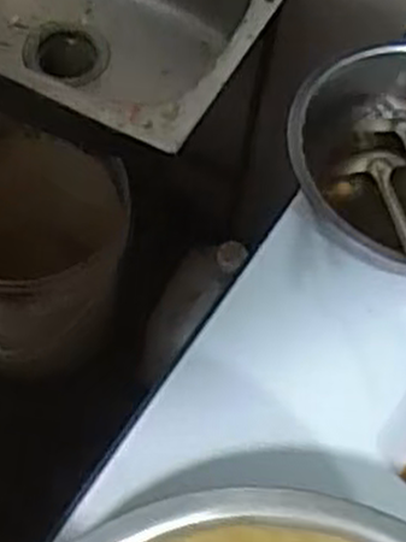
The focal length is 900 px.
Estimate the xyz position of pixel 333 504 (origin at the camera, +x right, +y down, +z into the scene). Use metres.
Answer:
(0.071, 0.129, 0.517)

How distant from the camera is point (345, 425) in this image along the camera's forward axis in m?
0.650

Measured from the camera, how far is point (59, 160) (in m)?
1.335

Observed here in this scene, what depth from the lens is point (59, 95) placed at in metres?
0.902

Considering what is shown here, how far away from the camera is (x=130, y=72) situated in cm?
115.6

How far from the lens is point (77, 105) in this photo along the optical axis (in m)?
0.895

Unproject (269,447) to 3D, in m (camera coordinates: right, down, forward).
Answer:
(0.045, 0.122, 0.638)

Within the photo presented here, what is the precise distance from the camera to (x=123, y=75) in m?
1.155

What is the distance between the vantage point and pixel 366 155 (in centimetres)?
69.5

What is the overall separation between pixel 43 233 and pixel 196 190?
0.252 meters

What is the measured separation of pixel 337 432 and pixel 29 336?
71.1cm

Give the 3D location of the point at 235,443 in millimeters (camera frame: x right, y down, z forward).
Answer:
(21, 120, 637)

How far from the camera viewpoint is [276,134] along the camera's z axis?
1.319m

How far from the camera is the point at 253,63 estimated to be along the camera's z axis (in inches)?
48.58
